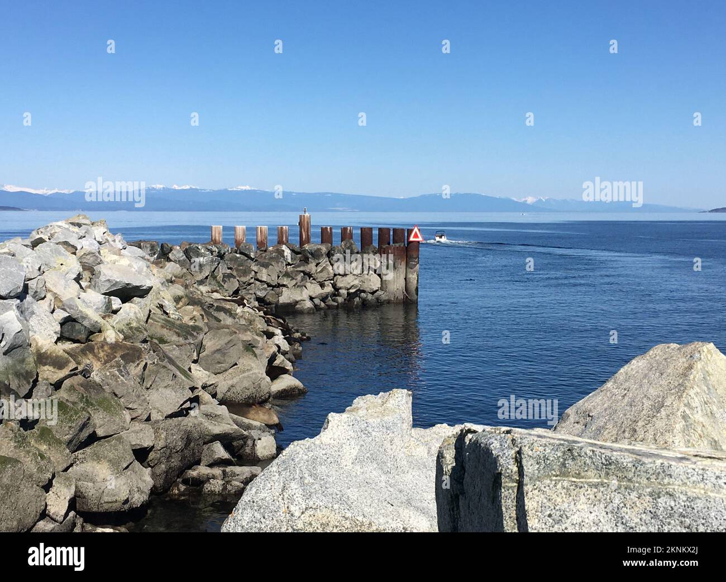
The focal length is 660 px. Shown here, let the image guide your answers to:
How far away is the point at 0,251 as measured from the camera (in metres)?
22.1

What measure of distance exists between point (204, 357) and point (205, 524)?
9.56 meters

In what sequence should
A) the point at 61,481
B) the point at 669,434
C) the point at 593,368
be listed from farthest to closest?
the point at 593,368 → the point at 61,481 → the point at 669,434

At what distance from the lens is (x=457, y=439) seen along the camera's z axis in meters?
7.90

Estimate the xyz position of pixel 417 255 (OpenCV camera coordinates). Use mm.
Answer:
(4790, -3119, 58188)

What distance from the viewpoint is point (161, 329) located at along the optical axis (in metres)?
24.2

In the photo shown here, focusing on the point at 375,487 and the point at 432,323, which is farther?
the point at 432,323

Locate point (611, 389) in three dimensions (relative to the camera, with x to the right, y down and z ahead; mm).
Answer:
(4619, 1820, 12281)

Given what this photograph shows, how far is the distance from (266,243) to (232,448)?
35759 millimetres

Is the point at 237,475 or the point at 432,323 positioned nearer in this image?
the point at 237,475

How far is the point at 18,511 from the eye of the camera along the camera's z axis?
1420 cm

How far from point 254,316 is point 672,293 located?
46568 millimetres

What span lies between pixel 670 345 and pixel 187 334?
1757 cm

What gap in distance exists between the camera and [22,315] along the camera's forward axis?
1856 cm

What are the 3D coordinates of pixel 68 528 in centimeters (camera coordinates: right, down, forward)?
(-677, 545, 1521)

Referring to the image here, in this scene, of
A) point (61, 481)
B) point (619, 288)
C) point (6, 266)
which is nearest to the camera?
point (61, 481)

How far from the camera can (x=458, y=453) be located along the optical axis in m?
7.75

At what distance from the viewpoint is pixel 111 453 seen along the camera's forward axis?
55.7 ft

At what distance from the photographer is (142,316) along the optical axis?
23.4 metres

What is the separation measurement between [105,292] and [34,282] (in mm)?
3561

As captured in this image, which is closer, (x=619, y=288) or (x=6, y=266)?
(x=6, y=266)

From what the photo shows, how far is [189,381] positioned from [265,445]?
3346mm

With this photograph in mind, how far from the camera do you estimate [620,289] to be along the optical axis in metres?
69.1
